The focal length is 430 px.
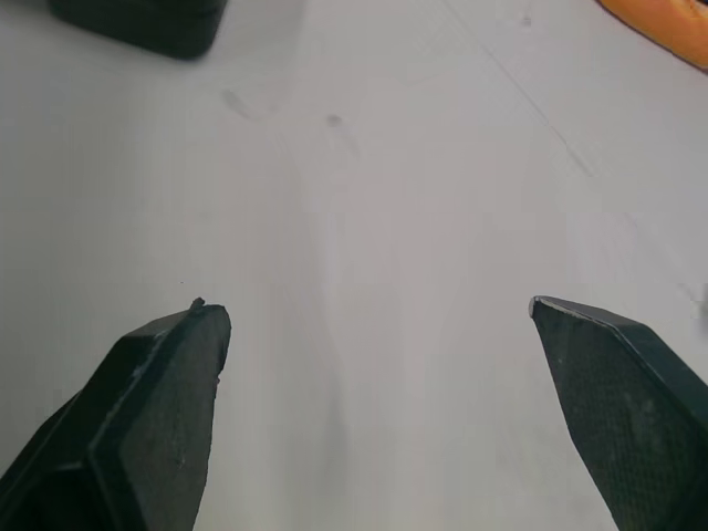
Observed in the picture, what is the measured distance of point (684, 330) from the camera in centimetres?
25.2

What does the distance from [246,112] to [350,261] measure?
9.0 centimetres

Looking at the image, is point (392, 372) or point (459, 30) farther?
point (459, 30)

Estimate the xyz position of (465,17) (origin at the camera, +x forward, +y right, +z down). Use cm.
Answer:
(31.6, 8.3, -18.0)

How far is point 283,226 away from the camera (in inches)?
7.49

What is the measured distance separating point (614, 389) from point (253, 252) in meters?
0.14

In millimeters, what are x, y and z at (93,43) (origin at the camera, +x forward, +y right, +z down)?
(200, -119, -101)

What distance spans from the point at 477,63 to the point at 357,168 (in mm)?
146

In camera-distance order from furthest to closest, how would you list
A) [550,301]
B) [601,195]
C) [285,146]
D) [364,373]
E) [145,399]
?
[601,195], [285,146], [364,373], [550,301], [145,399]

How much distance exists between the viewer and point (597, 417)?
74 millimetres

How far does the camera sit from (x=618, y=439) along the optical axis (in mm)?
68

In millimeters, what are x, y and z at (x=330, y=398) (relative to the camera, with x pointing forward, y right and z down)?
(166, -8, 52)

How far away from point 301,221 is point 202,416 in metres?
0.12

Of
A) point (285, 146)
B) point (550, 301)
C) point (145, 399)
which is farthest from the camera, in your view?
point (285, 146)

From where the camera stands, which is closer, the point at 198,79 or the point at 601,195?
the point at 198,79

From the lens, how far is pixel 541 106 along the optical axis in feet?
0.99

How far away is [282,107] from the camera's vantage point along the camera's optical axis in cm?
22.0

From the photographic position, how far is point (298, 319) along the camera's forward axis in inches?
6.89

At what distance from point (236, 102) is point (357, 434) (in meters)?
0.16

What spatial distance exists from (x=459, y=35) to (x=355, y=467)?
0.937 feet

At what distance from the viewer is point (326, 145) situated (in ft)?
0.72

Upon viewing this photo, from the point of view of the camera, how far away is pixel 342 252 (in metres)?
0.20

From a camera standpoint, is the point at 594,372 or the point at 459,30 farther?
the point at 459,30
